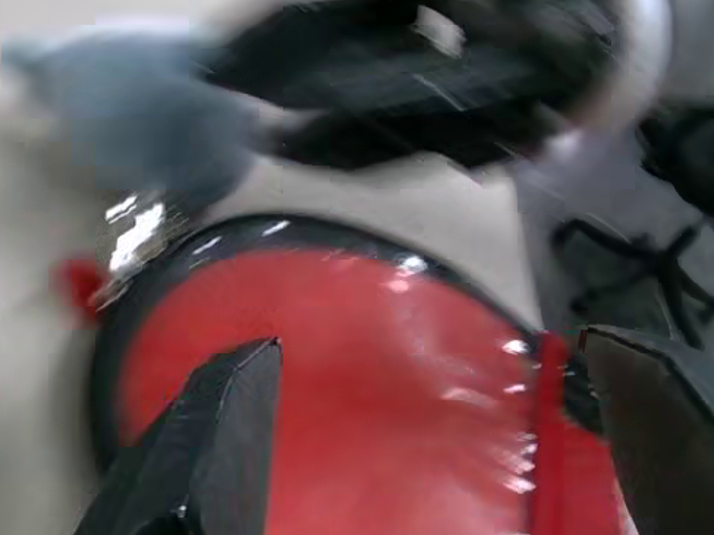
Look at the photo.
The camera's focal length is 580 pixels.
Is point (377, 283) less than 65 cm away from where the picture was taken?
Yes.
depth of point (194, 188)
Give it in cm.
23.9 cm.
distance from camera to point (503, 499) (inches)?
8.3 in.
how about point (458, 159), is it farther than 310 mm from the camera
No.
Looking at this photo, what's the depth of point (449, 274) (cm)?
28.6 cm.
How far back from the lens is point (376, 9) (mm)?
165 mm.
